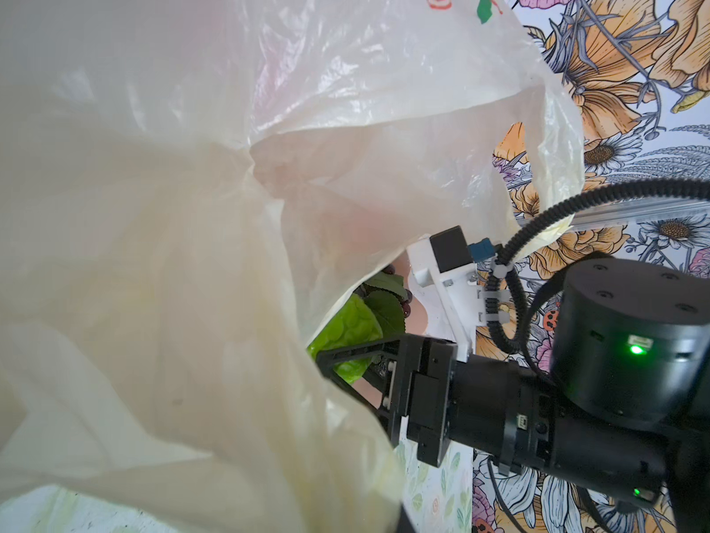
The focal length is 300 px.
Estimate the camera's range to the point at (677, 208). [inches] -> About 27 in
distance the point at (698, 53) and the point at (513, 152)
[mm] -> About 284 mm
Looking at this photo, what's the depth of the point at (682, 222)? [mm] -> About 691 mm
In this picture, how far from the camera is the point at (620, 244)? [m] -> About 0.75 m
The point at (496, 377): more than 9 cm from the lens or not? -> Yes
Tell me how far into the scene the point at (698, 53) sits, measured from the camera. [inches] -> About 17 in
